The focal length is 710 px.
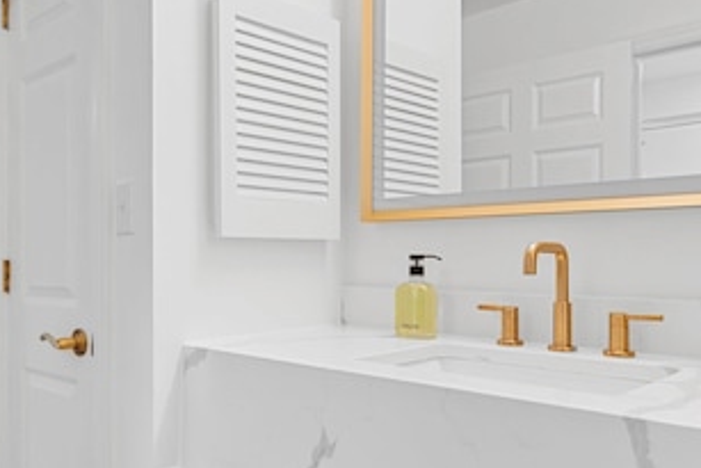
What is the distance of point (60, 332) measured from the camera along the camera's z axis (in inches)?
64.9

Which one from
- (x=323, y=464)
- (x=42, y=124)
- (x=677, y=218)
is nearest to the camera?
(x=323, y=464)

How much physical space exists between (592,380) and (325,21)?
0.97 meters

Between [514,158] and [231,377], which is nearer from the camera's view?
[231,377]

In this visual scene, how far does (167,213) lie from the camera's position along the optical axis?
1.39m

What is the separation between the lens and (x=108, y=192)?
4.81 ft

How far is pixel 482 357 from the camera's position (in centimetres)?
146

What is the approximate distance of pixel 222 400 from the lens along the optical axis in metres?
1.34

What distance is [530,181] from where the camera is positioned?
156cm

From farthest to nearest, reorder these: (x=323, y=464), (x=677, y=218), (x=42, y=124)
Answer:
(x=42, y=124) > (x=677, y=218) > (x=323, y=464)

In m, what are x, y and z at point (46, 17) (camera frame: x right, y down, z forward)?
(-0.77, -0.55, 1.72)

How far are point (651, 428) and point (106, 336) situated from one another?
1.03 metres

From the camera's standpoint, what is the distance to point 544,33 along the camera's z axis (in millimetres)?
1565

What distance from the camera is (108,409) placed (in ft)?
4.74

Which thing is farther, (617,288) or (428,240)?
(428,240)

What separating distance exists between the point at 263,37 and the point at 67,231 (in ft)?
2.14

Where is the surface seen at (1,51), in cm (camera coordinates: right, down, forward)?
(-97, -51, 185)

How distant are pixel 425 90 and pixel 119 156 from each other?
0.74 m

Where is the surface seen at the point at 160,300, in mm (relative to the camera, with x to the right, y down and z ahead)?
(-379, 132, 1370)

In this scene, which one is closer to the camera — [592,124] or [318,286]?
[592,124]

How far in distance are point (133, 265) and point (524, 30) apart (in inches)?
37.4

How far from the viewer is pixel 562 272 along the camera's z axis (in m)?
1.46

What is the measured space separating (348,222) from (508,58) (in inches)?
21.8
